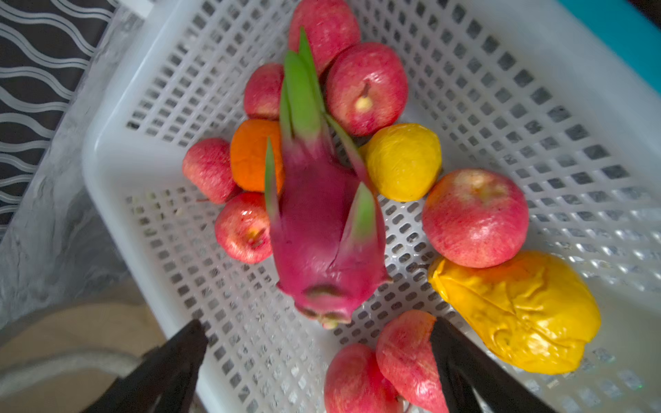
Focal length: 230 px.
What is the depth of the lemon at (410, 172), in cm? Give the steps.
Actual size: about 5.1 cm
Edges: (391, 126), (421, 198)
Apparent size = sqrt((421 - 391)^2 + (198 - 126)^2) = 78 px
Depth = focal length * actual size / apparent size = 230 * 5.1 / 78 = 15.0 cm
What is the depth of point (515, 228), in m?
0.129
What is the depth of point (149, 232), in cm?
18.5
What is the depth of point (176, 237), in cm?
19.7
